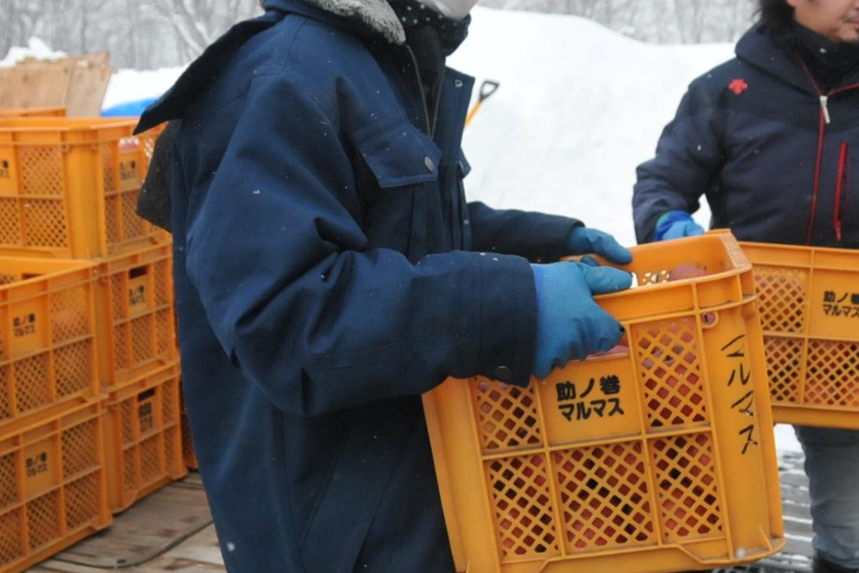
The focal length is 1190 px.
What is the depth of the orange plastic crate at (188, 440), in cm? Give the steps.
Edges: (182, 411), (192, 471)
True size: about 24.3 cm
Size in pixels = sqrt((192 - 182)^2 + (471 - 411)^2) = 61 px
Distance = focal length * true size / size in pixels = 1190 * 24.3 / 61 = 474.0 cm
